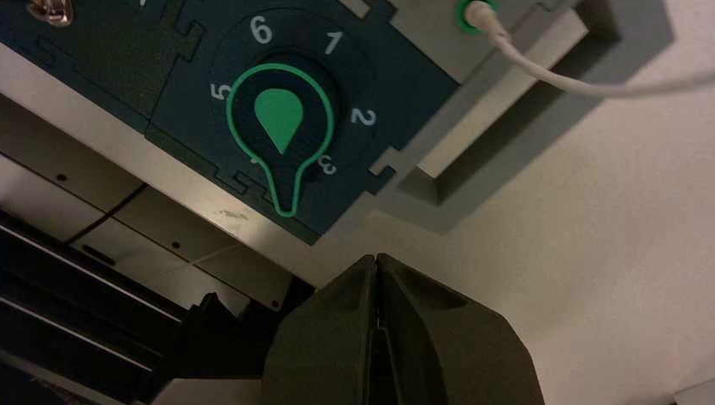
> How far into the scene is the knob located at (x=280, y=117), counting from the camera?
13.8 cm
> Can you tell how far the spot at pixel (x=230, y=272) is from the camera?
46.9 cm
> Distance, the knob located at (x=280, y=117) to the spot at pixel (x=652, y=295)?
33.4 cm
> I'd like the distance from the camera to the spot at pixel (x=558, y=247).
28.3 cm
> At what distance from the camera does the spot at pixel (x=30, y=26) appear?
15.2 cm
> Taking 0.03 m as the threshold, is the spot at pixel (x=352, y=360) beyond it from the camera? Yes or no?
yes
